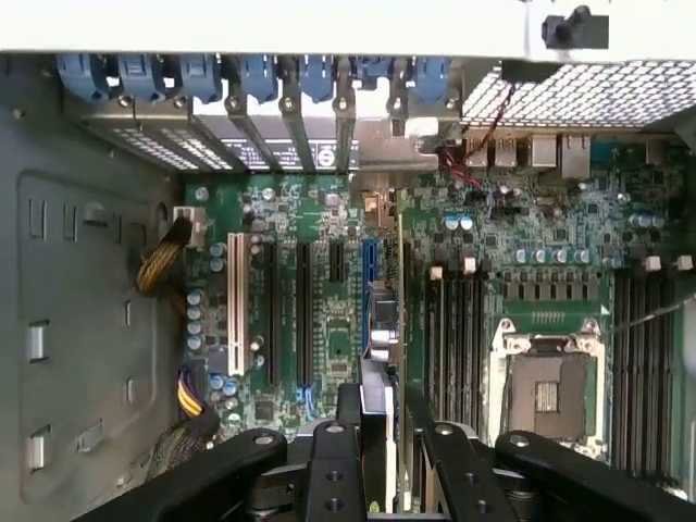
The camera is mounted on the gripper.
Question: Now find how far the gpu near [395, 326] is from the spot at pixel [32, 450]. Roughly is fine.
Answer: 132 millimeters

Question: Now find how far the spot at pixel [421, 253] is from the spot at pixel [547, 320]. Roughly is fine.
Answer: 92 millimeters

Question: Now find how far the spot at pixel [414, 275] is from the spot at pixel [461, 184]. Roughly is fine.
Answer: 63 millimeters

Question: Now find how far the spot at pixel [556, 383] is from the spot at pixel [588, 356]. Roughly is fine.
Answer: 27 millimeters

Question: Please tell me the depth of the gpu near [395, 326] as seen from the camera. Roughly is fine.
Answer: 147 millimeters

Question: how far away is the spot at pixel [414, 275] from the camera in this shot
Roughly is fine.
Answer: 272 millimeters

